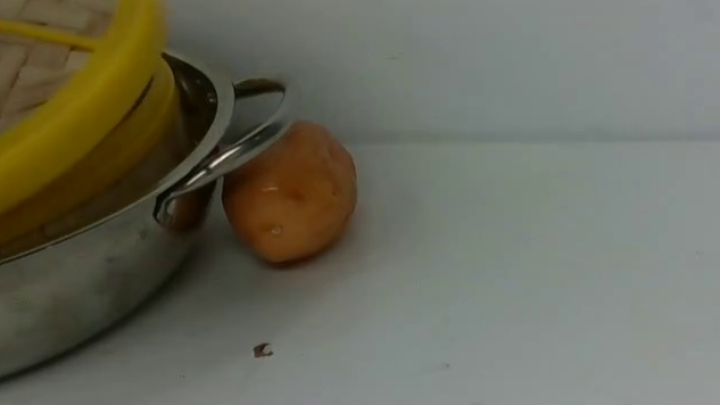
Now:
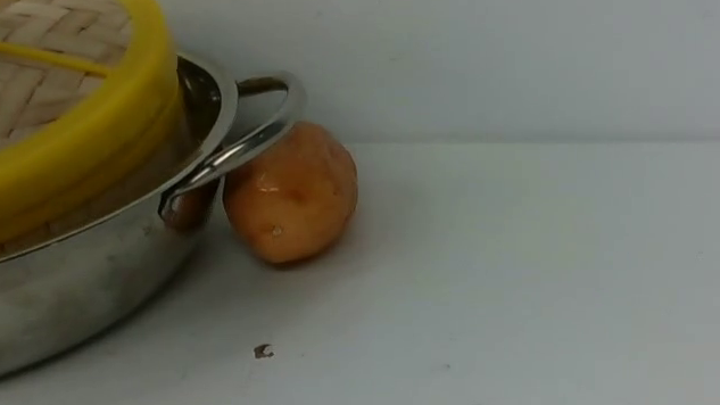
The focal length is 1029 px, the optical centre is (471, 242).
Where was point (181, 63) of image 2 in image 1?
[177, 63]
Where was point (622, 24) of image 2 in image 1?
[620, 22]
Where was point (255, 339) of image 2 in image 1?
[254, 339]
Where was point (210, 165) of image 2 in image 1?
[207, 168]
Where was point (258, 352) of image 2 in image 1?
[257, 351]
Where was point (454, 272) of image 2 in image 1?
[453, 272]
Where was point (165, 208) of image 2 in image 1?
[160, 211]
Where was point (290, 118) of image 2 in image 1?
[288, 119]
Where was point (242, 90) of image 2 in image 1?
[239, 92]
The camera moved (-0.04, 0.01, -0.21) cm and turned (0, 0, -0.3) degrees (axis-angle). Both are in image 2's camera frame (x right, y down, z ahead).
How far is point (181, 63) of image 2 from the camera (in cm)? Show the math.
Match in image 1: (177, 63)
Lens distortion: small
Without the rotation = (177, 63) rotated by (0, 0, 0.3) degrees = (178, 61)
Shift in x = 178 - 181 = -3 px, too small to triangulate
Estimated depth ≈ 48.9 cm
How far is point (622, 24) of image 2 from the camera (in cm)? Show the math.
Match in image 1: (620, 22)
Lens distortion: small
Without the rotation = (620, 22) rotated by (0, 0, 0.3) degrees = (621, 23)
Shift in x = 621 - 622 = -1 px, too small to triangulate
Estimated depth ≈ 52.2 cm
